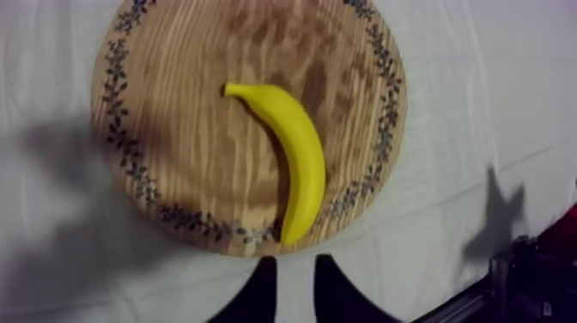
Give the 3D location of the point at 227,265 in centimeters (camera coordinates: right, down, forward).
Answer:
(-6.6, 11.1, 34.9)

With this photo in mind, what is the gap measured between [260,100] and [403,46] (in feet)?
0.732

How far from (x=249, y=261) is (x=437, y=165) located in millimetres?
284

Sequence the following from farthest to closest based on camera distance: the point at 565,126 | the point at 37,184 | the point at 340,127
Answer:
1. the point at 565,126
2. the point at 340,127
3. the point at 37,184

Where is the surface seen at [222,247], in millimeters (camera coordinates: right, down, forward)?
(-70, 89, 343)

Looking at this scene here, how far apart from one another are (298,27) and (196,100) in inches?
5.74

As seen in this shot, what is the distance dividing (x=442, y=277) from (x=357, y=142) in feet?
0.854

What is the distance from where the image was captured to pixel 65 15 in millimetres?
279

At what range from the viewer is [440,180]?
0.436 metres

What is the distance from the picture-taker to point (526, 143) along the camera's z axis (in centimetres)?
50.7

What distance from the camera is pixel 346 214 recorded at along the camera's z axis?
38.3 cm

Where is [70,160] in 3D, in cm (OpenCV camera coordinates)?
(-22.6, -0.4, 29.2)

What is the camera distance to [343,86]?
38.0cm

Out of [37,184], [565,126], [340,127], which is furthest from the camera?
[565,126]

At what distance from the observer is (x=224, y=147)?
343 mm

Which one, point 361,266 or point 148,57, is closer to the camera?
point 148,57

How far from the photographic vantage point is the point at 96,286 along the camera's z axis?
0.993ft

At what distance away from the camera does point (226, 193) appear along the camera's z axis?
34.5 centimetres

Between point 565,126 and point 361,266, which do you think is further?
point 565,126

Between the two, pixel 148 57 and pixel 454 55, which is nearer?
pixel 148 57

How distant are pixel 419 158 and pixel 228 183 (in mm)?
253

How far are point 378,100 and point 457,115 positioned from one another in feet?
0.495

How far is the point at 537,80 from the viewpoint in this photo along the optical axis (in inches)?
20.57
